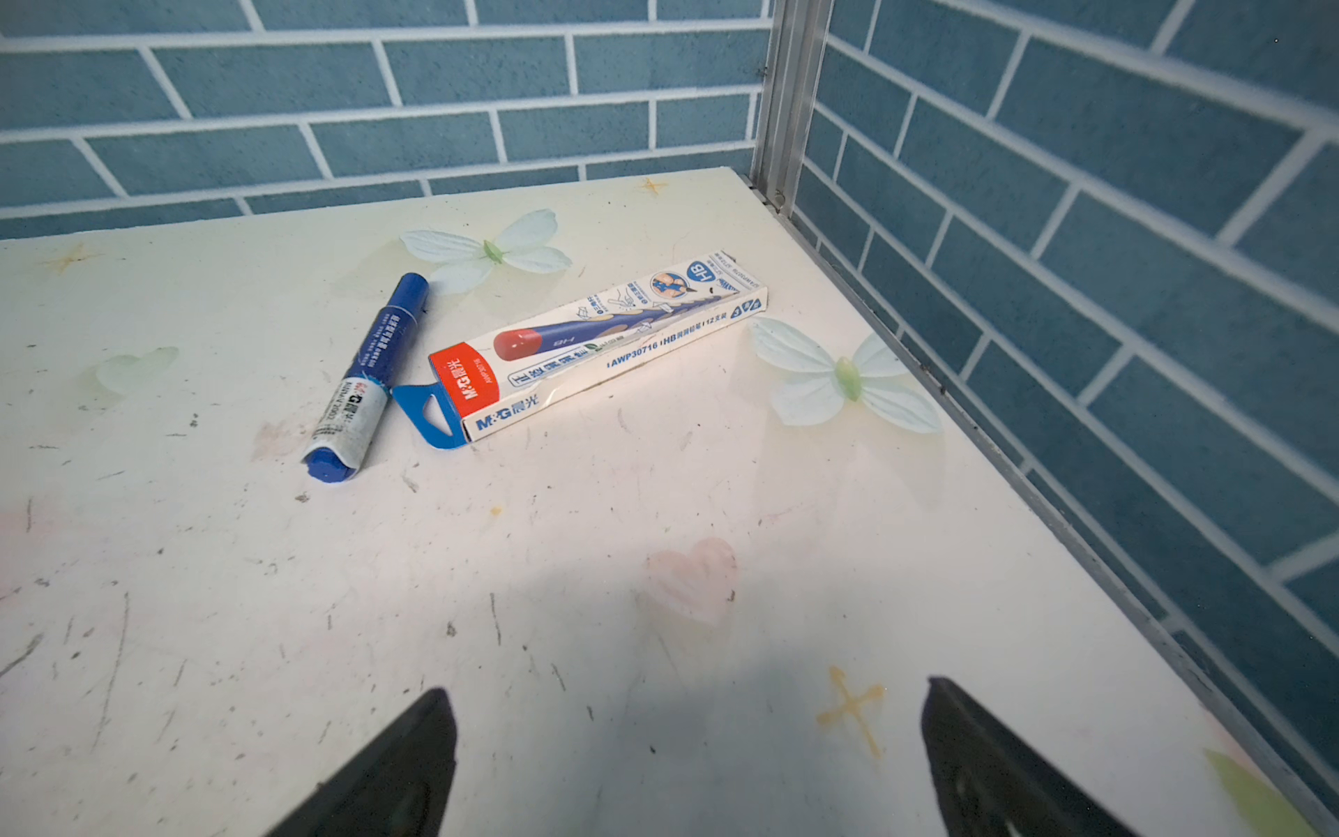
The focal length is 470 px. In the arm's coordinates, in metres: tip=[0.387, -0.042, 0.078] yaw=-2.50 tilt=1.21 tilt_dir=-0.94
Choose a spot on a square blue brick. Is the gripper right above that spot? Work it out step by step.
Square blue brick: pixel (328, 77)
Going straight down, the gripper lands at: (672, 764)
Gap right in the picture ≈ -0.232 m
Gap up in the picture ≈ 0.333 m
Picture right, in the arm's axes = (cos(yaw), sin(yaw)) = (cos(-2.50), sin(-2.50)) = (-0.801, -0.598)
Picture up, in the arm's axes = (-sin(yaw), cos(yaw)) = (0.598, -0.801)
Move = gap right × picture right + gap up × picture up = -0.232 × (-0.801, -0.598) + 0.333 × (0.598, -0.801) = (0.385, -0.128) m
Target = tip + move = (0.387, -0.042) + (0.385, -0.128) = (0.772, -0.170) m
Length of the move = √(0.385² + (-0.128)²) = 0.406 m
Lined up (within 0.02 m)? 0.406 ≥ 0.02, so no
